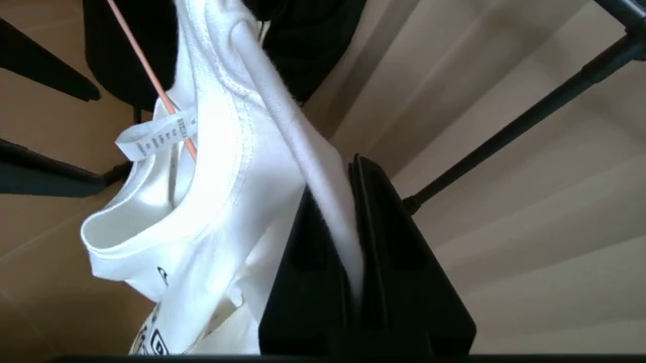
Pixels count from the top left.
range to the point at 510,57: 56.7 centimetres
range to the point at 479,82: 62.1 centimetres
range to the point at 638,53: 28.6 centimetres
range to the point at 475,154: 42.6 centimetres
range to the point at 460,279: 95.4 centimetres
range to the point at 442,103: 68.9 centimetres
